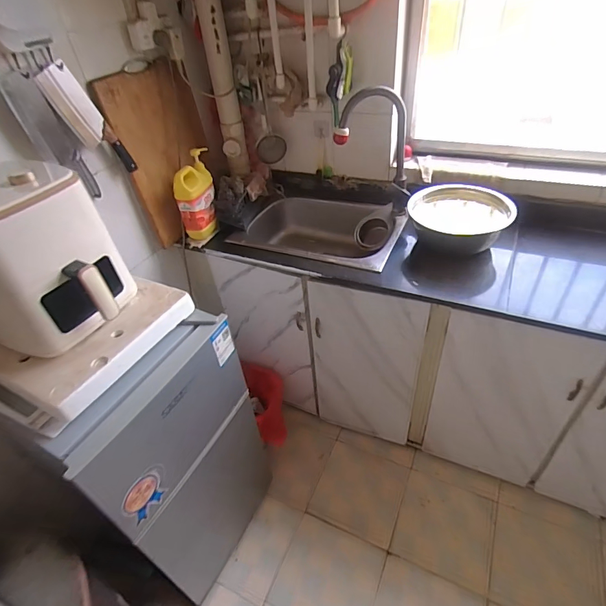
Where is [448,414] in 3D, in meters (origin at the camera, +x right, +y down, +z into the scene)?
(0.471, 0.360, 1.250)

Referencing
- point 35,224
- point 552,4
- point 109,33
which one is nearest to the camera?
point 35,224

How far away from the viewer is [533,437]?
1.134 metres

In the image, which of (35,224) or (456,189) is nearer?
(35,224)

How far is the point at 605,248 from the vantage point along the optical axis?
1.067m

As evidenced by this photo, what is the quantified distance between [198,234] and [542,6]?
1.257m

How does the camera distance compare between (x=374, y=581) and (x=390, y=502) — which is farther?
(x=390, y=502)

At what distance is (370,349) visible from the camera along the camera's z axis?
1239 millimetres

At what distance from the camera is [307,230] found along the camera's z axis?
4.849 feet

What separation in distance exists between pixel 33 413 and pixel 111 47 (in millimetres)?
965

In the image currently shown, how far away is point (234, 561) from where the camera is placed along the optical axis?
4.036ft

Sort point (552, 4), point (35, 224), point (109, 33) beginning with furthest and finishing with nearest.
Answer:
point (552, 4) > point (109, 33) > point (35, 224)

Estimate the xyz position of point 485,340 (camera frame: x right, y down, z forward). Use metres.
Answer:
(0.473, 0.096, 0.997)

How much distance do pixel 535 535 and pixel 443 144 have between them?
1281 millimetres

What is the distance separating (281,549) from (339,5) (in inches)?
63.29

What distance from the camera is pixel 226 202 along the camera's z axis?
127.1 centimetres

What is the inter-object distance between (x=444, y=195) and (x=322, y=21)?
58.1 centimetres

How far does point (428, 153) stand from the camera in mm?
1276

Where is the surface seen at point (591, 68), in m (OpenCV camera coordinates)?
(0.900, -0.730, 1.203)

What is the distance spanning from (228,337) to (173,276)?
1.653 feet

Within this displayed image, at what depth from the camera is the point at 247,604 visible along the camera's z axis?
1141 millimetres

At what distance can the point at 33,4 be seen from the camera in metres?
0.798
